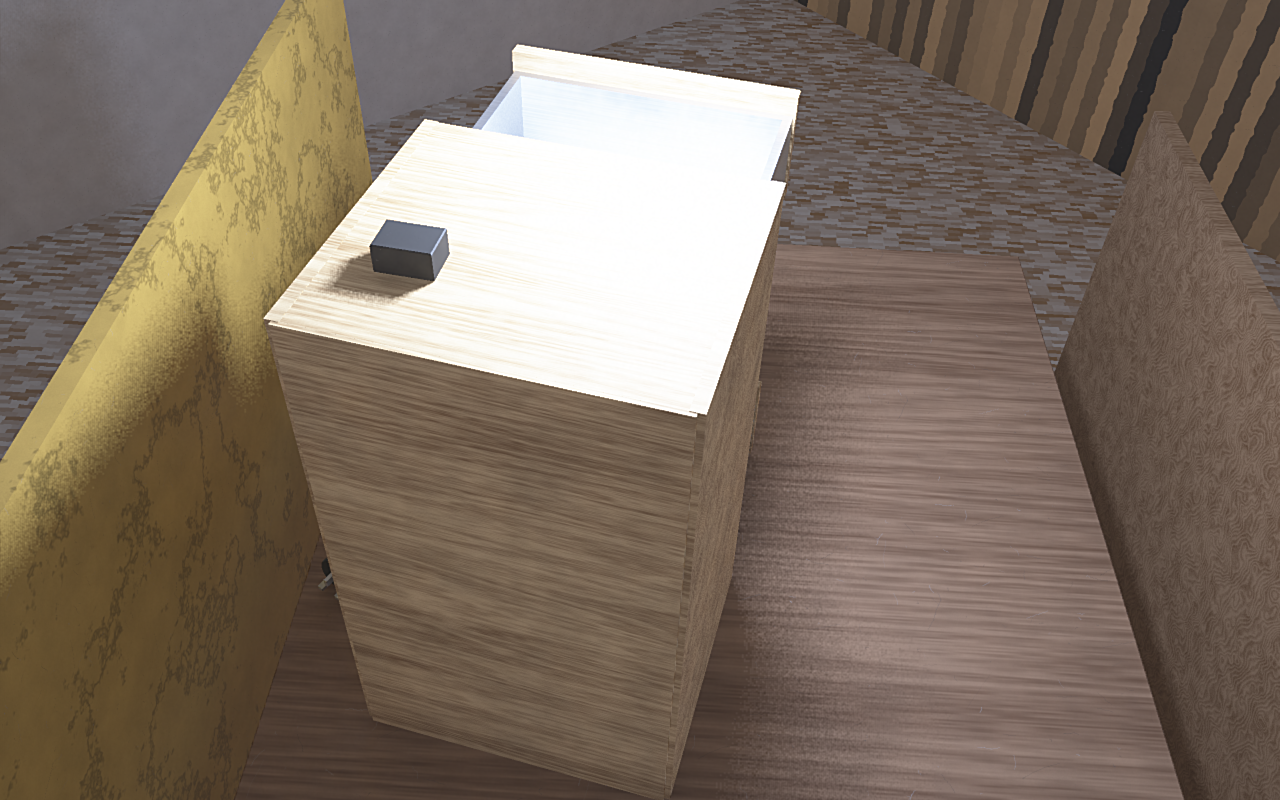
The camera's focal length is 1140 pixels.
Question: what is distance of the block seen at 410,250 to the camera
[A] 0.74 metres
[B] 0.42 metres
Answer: [A]

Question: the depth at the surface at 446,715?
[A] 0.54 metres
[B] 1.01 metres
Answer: [B]

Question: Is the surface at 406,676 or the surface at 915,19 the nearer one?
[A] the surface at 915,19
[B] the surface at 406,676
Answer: [B]

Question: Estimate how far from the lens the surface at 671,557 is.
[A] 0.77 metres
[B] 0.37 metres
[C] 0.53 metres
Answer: [A]

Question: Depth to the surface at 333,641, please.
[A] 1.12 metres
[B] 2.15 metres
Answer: [A]

